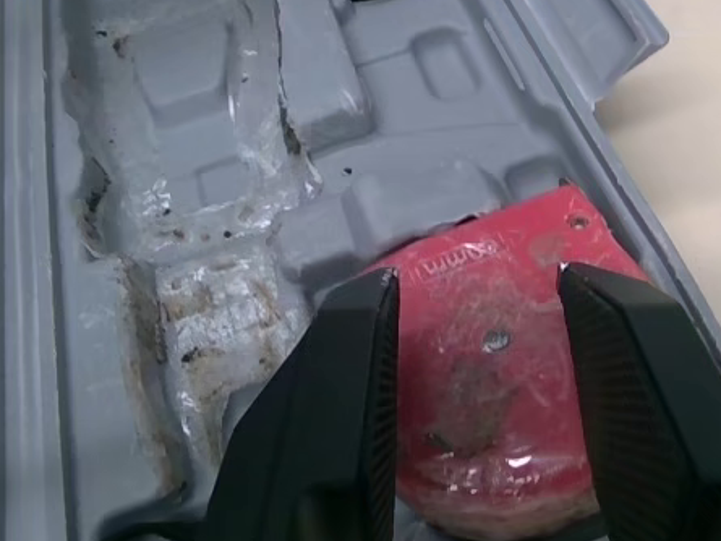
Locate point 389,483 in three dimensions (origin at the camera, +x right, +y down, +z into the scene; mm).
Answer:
(4, 25, 76)

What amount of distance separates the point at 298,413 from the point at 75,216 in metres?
0.103

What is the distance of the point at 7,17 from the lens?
183mm

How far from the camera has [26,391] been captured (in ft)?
0.429

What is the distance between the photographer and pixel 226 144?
0.535 feet

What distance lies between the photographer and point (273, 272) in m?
0.143

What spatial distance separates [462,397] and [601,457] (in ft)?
0.094

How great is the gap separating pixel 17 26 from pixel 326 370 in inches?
6.31

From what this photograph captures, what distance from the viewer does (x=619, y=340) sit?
7.2 centimetres

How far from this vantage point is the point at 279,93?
160 mm

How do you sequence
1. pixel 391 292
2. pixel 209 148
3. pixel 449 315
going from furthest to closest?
pixel 209 148 → pixel 449 315 → pixel 391 292

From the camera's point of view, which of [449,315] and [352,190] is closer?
[449,315]

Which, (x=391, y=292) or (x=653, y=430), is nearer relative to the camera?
(x=653, y=430)

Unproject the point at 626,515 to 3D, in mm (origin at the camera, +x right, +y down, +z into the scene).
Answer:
(31, 28, 73)

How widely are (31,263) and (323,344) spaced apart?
97 millimetres

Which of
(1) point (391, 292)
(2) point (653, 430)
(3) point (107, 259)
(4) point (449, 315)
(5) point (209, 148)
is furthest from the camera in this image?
(5) point (209, 148)

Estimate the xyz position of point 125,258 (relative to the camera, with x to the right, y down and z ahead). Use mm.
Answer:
(-49, -3, 141)

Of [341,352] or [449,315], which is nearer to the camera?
[341,352]

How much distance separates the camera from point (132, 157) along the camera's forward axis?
0.166 m

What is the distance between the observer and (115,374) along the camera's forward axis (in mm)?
131

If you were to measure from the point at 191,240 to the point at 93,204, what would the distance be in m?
0.025

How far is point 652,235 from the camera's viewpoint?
120 mm

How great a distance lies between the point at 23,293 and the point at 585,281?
0.376ft
